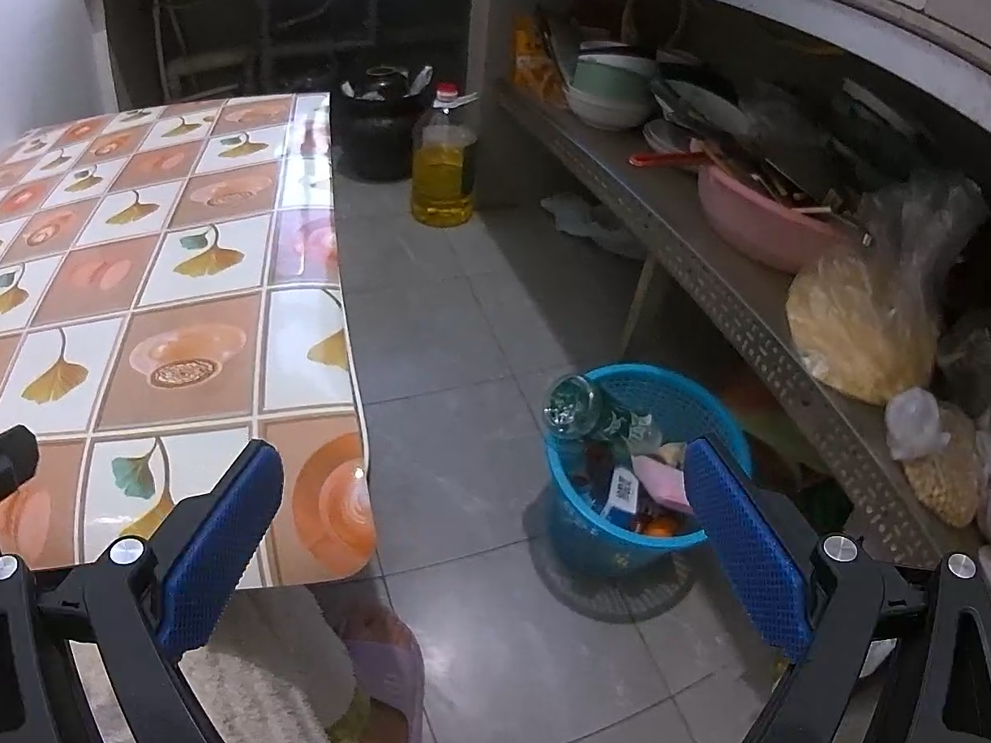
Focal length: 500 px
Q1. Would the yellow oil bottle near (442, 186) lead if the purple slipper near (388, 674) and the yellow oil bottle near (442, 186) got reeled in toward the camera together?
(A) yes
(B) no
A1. B

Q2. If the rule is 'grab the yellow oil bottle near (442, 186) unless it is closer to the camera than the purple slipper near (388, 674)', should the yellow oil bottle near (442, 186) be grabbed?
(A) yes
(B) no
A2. A

